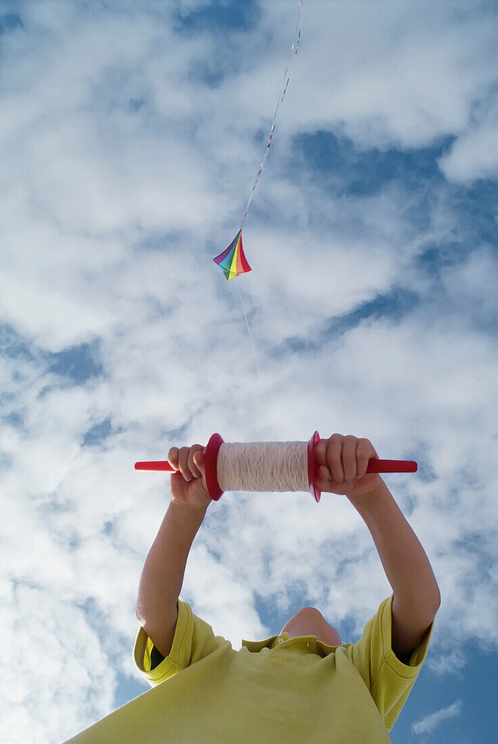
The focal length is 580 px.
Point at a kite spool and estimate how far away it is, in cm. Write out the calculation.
Pixel: (266, 467)
Edges: (134, 467), (416, 467)
Apparent span = 416 - 134 = 282 px
Real span ≈ 31.0 cm
Distance = focal length * real span / apparent span = 580 * 31.0 / 282 = 63.8 cm
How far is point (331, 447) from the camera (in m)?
0.62
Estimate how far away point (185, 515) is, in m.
0.70
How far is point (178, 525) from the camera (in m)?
0.70
